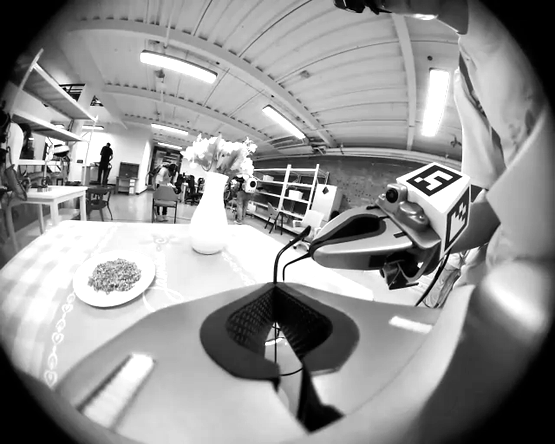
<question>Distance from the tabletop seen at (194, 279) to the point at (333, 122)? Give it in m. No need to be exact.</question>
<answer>3.4 meters</answer>
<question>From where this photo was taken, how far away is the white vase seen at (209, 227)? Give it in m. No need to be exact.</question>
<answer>0.3 meters</answer>
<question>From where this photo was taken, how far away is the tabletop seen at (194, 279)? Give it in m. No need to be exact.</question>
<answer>0.2 meters</answer>
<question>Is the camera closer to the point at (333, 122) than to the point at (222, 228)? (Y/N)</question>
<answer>N</answer>
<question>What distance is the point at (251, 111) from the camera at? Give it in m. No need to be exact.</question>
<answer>2.6 meters</answer>
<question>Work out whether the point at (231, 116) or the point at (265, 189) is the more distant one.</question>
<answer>the point at (265, 189)</answer>
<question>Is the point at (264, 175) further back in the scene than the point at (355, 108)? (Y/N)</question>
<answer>Y</answer>
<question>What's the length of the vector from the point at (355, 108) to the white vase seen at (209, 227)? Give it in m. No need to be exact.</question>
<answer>2.9 meters</answer>
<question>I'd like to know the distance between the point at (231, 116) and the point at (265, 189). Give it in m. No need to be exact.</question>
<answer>2.7 meters</answer>
